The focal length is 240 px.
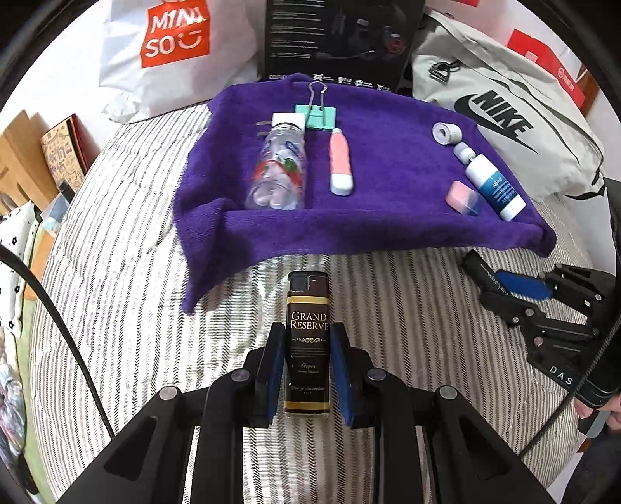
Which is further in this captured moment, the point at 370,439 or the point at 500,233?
the point at 500,233

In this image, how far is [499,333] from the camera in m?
0.145

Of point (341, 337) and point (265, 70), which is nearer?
point (341, 337)

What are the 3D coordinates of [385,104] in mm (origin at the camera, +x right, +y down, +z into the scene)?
(99, -207, 235)

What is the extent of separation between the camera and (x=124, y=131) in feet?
0.735

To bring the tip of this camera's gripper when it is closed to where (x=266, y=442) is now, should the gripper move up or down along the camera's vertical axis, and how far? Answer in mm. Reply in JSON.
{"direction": "down", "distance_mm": 63}

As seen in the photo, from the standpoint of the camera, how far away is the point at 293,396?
0.345 ft

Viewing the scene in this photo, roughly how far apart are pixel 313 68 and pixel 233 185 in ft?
0.836

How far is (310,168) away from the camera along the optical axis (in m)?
0.191

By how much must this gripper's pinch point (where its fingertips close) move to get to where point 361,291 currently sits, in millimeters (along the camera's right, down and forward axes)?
(36, -20, 22)

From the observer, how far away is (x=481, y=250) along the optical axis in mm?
177

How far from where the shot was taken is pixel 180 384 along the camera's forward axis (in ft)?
0.381

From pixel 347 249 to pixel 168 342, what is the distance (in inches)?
5.19

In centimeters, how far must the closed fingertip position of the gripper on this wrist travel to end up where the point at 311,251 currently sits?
5.2

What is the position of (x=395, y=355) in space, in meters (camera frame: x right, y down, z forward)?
(0.055, 0.054, 0.135)

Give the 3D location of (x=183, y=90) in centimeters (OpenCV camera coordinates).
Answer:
(-15.8, -22.7, 20.9)

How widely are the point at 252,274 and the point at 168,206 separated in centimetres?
10.1

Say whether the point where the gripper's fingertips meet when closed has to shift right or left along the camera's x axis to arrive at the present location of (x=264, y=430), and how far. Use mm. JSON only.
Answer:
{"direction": "left", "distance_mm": 23}

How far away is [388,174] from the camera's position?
198 mm

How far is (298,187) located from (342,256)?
0.182 ft

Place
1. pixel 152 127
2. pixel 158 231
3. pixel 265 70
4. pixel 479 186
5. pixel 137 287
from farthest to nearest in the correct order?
1. pixel 265 70
2. pixel 152 127
3. pixel 479 186
4. pixel 158 231
5. pixel 137 287

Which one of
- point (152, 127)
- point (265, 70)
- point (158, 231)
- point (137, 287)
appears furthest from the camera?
point (265, 70)

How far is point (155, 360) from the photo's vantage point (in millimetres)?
121

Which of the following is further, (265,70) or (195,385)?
(265,70)

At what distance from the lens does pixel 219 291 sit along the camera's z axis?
0.144 m

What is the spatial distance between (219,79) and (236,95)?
68 millimetres

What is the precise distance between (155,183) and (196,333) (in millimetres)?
151
